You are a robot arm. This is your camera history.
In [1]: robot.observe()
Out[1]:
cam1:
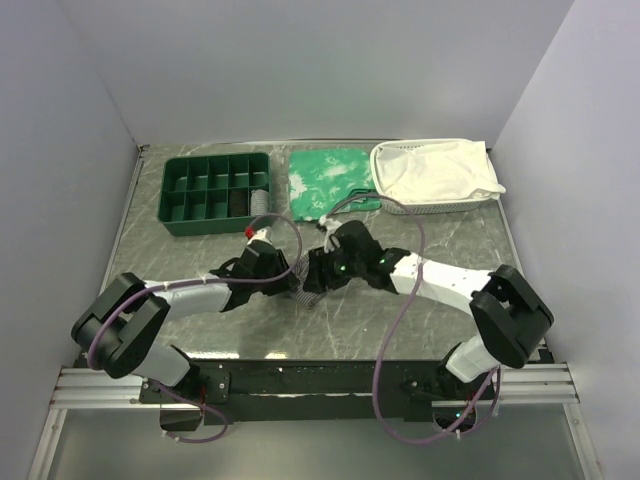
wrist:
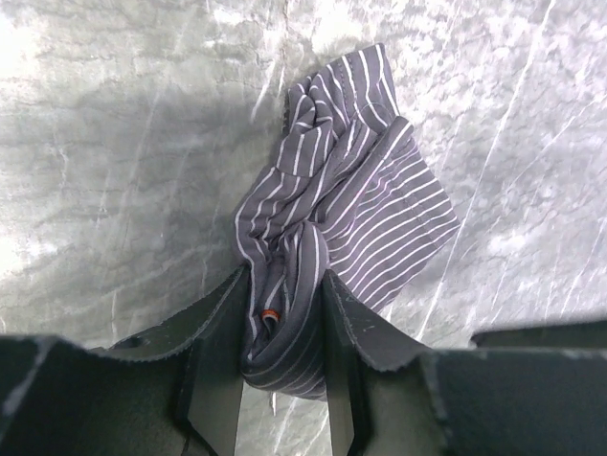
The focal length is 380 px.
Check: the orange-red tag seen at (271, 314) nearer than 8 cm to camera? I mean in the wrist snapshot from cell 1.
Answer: No
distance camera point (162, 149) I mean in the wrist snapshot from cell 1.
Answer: 12.9 cm
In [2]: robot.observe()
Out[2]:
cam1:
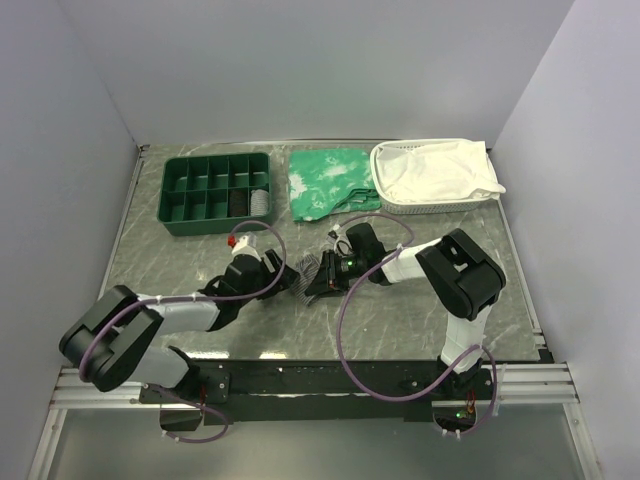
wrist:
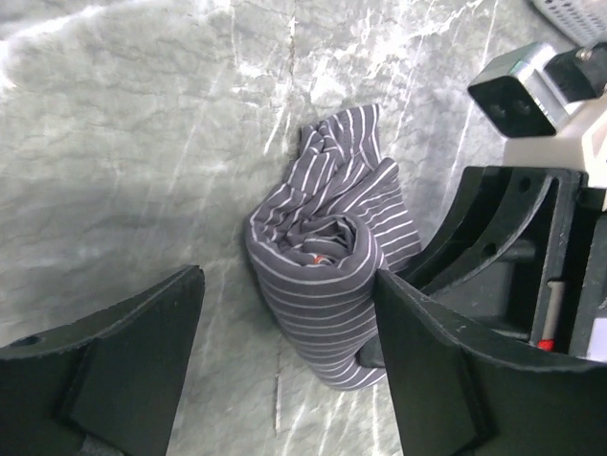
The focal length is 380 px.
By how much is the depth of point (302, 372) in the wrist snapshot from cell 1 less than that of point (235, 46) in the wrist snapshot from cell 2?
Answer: 2.9 cm
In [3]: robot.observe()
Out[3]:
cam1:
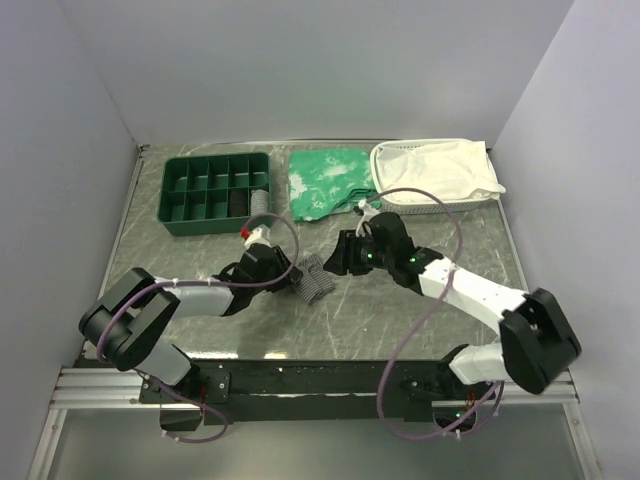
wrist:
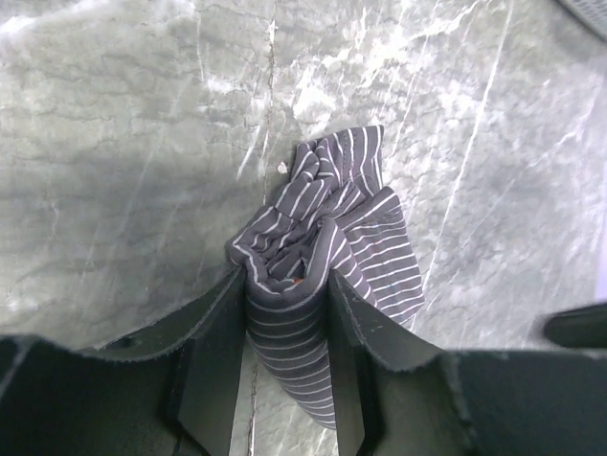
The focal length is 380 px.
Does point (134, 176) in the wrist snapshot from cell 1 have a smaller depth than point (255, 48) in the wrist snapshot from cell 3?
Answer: Yes
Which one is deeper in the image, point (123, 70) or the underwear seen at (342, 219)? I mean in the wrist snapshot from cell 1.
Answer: The underwear seen at (342, 219)
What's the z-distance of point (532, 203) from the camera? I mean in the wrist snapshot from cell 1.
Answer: 28.1 cm
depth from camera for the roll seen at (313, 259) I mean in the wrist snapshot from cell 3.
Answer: 15.0 cm
